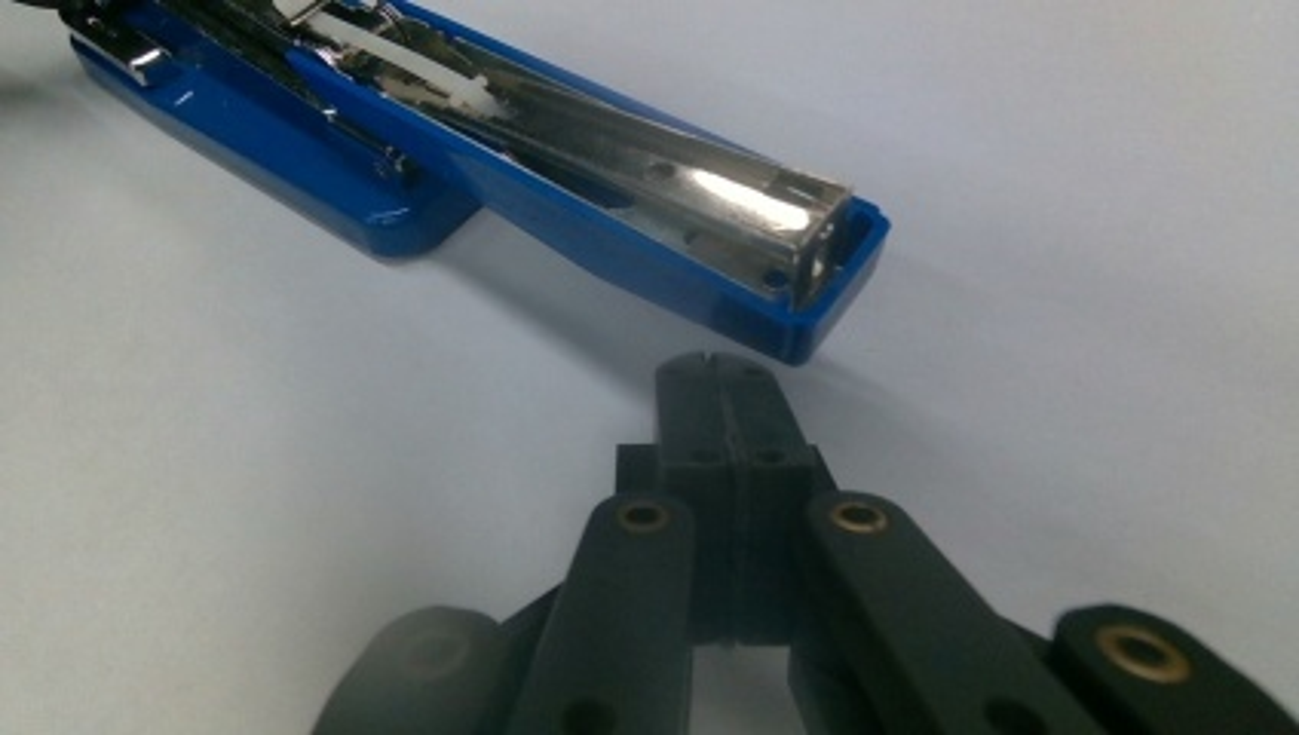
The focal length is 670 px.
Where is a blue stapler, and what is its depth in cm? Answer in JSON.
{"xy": [399, 124], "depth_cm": 11.7}
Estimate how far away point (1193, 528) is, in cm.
10.4
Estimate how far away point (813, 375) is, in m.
0.121
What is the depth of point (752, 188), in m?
0.093
